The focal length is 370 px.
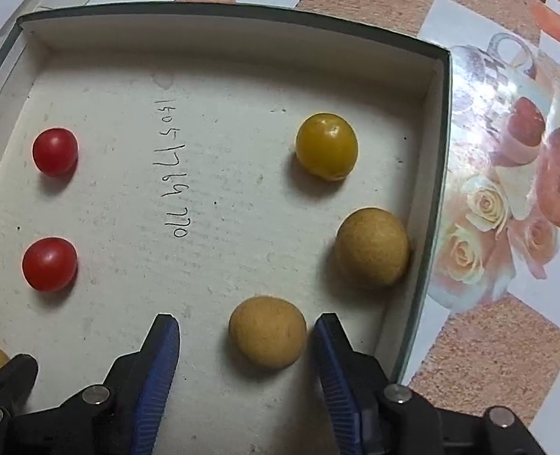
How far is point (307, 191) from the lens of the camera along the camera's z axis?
139 millimetres

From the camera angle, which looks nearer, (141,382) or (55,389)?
(141,382)

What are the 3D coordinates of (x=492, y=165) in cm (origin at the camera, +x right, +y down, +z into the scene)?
(9.2, -2.7, 13.8)

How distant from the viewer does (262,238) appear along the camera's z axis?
0.448 feet

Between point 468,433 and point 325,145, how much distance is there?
3.87 inches

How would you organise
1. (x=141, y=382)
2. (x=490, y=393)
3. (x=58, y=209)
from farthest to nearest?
(x=58, y=209)
(x=490, y=393)
(x=141, y=382)

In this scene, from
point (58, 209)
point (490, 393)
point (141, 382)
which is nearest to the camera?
point (141, 382)

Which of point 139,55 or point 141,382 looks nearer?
point 141,382

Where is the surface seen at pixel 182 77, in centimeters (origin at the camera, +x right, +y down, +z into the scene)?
(-4.3, -6.8, 15.3)

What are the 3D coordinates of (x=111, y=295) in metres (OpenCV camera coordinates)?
(-0.068, 0.028, 0.136)

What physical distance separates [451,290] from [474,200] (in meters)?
0.038

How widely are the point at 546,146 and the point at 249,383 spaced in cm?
16.7

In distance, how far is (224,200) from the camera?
0.140 meters

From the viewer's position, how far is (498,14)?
154mm

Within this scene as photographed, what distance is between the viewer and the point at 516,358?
121mm

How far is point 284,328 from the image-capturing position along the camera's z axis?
11.1 centimetres

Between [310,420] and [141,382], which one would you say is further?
[310,420]

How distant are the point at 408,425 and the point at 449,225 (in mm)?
90

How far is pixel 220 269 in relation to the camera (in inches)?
5.32

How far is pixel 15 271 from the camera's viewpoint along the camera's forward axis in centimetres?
14.2

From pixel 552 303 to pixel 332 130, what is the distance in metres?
0.119

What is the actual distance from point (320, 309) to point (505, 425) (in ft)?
0.259

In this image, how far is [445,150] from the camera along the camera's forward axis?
4.22 inches
